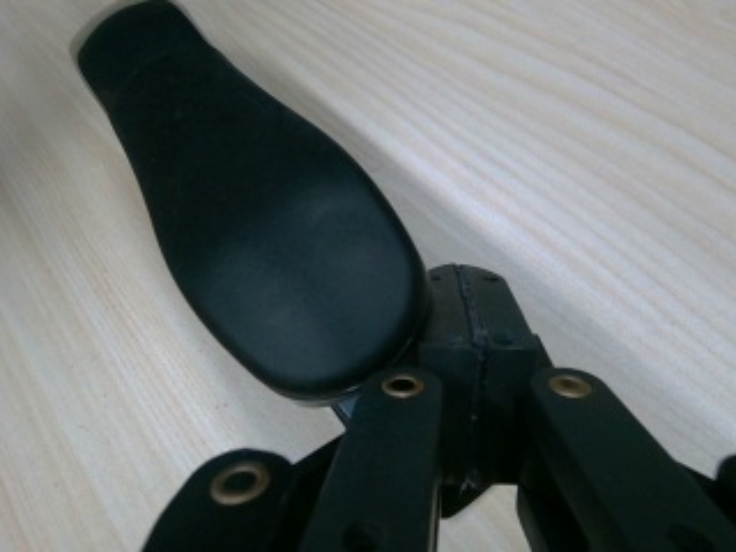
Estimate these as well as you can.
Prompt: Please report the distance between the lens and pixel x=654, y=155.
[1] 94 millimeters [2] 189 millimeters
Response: [2]

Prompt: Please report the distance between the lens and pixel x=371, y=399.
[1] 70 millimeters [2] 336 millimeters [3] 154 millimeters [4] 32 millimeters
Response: [1]

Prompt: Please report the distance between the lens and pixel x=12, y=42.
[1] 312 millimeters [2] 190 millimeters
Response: [1]

